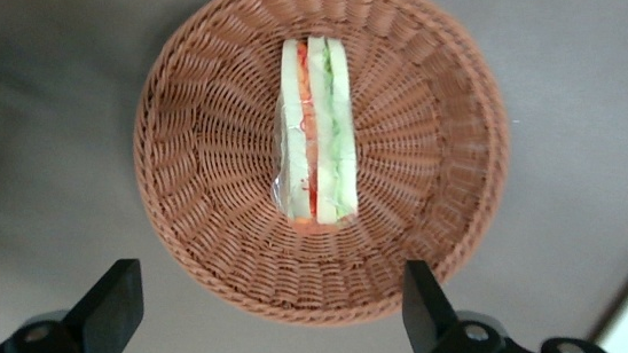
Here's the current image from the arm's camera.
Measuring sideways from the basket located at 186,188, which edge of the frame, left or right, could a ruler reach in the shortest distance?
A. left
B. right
A.
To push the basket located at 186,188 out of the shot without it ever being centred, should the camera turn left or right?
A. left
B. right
B.
